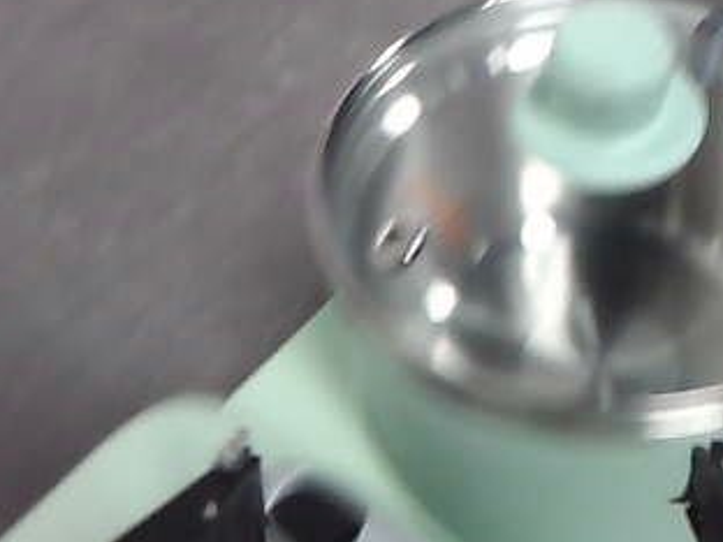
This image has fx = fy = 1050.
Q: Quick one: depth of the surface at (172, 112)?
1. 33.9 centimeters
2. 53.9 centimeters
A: 2
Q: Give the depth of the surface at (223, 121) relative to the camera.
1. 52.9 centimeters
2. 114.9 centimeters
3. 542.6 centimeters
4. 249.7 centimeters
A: 1
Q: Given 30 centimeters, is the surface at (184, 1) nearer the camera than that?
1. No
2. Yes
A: 1
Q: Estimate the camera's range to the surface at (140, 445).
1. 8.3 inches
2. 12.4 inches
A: 2
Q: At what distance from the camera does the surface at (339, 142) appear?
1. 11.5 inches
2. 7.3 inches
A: 1
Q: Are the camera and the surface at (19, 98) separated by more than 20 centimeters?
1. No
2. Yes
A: 2
